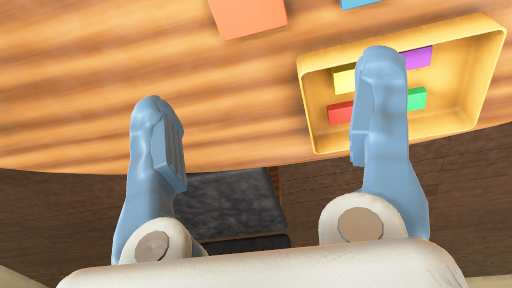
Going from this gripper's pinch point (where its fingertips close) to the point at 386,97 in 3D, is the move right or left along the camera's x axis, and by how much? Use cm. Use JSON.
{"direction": "right", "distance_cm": 3.8}

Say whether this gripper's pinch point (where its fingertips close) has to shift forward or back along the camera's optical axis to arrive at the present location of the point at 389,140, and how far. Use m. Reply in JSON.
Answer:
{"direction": "back", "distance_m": 0.042}

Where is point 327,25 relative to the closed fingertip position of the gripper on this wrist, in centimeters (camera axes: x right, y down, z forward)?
(8.3, -12.1, 23.2)

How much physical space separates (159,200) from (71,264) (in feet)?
11.331

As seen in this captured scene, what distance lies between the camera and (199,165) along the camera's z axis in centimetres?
54.3

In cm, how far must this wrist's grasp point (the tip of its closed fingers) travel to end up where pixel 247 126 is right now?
35.1

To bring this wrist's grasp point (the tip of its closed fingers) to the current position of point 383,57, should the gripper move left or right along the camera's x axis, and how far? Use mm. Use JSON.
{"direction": "right", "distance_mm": 39}

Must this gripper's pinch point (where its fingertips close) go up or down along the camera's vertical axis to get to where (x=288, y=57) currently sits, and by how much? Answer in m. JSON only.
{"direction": "up", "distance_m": 0.091}

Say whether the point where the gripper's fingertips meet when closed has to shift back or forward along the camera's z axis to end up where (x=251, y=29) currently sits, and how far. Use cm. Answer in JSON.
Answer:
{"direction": "forward", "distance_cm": 22.2}

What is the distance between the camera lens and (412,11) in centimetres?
34.0

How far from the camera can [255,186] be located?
1122 millimetres

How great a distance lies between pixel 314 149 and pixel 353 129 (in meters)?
0.363

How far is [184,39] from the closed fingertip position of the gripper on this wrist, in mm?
286

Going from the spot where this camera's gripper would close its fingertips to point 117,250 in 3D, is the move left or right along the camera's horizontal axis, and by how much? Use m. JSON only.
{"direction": "left", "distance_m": 0.039}

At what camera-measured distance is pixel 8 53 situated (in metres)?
0.387

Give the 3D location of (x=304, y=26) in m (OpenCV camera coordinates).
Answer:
(0.058, -0.140, 0.354)

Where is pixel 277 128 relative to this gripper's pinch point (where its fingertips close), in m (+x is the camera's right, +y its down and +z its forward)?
(0.032, -0.004, 0.352)

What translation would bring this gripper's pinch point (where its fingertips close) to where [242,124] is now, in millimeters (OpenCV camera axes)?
(-23, -10, 347)

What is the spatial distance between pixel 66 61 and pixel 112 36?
0.269 ft

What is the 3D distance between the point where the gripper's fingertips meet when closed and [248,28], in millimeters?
248
